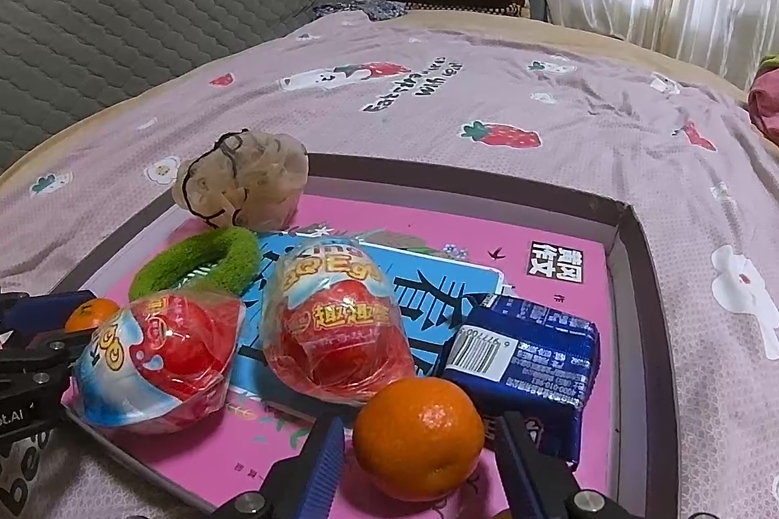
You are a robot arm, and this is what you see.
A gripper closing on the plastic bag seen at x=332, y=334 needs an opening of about 2 in.
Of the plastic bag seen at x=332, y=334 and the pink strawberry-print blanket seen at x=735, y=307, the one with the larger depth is the pink strawberry-print blanket.
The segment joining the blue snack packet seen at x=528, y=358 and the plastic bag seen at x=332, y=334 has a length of 3 in.
